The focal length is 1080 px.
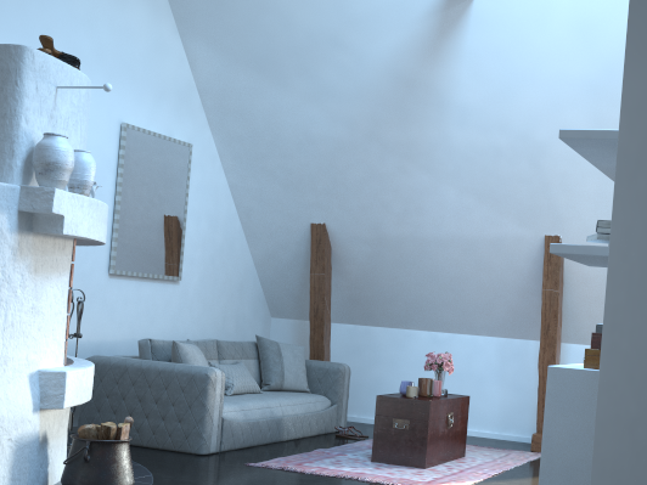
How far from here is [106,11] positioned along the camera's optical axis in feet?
27.9

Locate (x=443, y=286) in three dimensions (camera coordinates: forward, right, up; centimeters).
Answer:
(988, 110, -40)

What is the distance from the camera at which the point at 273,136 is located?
9.63 meters

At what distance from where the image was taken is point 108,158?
28.2 ft

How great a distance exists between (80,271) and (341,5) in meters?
2.86

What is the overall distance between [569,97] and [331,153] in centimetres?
224

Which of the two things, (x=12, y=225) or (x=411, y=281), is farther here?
(x=411, y=281)

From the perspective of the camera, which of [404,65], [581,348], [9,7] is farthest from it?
[581,348]

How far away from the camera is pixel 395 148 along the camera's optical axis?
9172mm

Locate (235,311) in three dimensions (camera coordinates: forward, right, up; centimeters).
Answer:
(1040, -83, -66)

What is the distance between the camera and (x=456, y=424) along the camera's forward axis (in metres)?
8.22

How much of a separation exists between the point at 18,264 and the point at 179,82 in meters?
4.00

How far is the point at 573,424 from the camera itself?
4.72 meters

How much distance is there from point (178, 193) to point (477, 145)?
2.58 meters

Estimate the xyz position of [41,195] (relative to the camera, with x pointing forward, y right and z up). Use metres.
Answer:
(5.65, -1.41, 0.23)

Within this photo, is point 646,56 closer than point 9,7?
Yes

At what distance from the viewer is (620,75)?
7.95 meters

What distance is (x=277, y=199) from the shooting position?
10046 mm

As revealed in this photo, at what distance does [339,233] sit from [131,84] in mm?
2339

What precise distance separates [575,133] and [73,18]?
16.6ft

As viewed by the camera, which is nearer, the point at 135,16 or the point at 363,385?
the point at 135,16

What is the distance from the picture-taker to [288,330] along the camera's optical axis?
10943mm

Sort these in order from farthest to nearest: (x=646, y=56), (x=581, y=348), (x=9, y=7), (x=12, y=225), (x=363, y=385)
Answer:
(x=363, y=385)
(x=581, y=348)
(x=9, y=7)
(x=12, y=225)
(x=646, y=56)
